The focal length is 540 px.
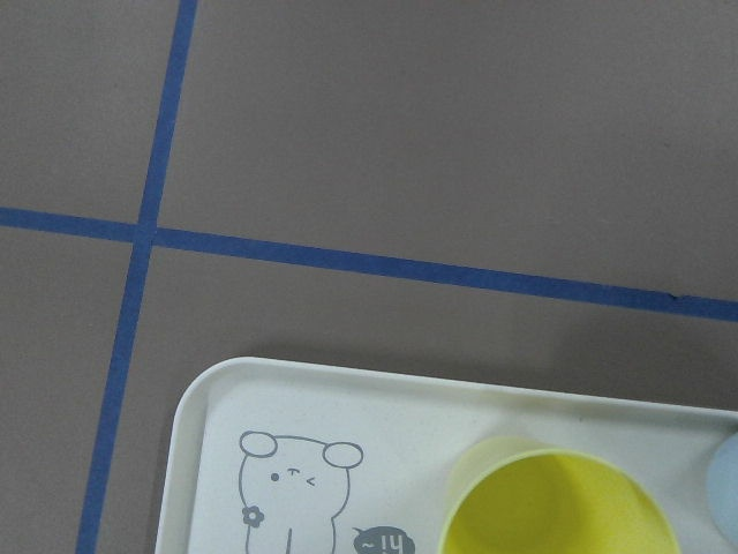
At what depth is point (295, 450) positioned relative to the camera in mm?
255

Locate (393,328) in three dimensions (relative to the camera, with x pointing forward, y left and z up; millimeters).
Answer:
(263, -12, -24)

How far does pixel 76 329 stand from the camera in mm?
271

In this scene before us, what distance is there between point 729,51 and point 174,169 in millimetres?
290

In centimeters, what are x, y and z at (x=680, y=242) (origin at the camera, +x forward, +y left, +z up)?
(26.0, -15.1, 1.8)

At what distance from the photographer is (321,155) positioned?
27.5 cm

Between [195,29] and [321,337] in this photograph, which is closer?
[321,337]

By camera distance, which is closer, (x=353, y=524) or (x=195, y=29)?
(x=353, y=524)

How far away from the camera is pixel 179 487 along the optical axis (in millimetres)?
255

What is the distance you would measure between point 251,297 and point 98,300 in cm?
7.9

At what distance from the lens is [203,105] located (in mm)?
282

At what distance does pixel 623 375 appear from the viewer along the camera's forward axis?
0.832 ft

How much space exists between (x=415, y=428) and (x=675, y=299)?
0.456 feet

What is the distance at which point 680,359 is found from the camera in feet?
0.830

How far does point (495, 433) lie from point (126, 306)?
192mm

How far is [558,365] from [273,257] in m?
0.149

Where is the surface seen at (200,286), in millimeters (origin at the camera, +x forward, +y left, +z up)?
(270, 85, -3)

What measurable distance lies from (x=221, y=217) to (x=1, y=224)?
11.8 cm

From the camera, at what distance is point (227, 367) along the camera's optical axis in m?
0.259

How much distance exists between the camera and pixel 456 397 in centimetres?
25.4
